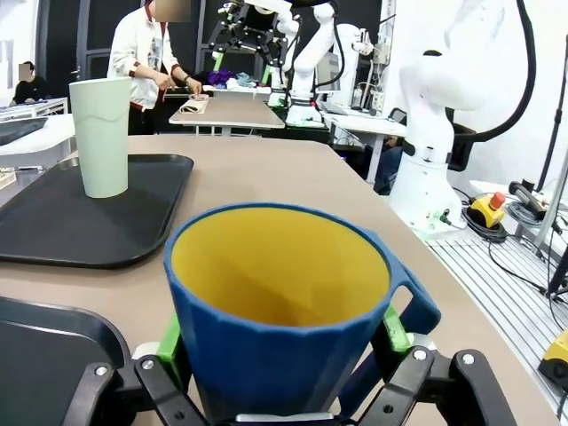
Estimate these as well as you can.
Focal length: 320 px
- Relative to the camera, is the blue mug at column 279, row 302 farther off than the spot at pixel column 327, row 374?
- Yes.
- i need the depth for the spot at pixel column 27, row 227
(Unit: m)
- 0.295 meters.
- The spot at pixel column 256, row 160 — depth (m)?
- 0.616 meters.
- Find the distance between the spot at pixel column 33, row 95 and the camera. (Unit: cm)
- 288.6 centimeters.
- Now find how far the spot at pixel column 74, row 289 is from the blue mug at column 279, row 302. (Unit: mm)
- 195 millimeters.
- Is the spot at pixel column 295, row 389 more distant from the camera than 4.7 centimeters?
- Yes.
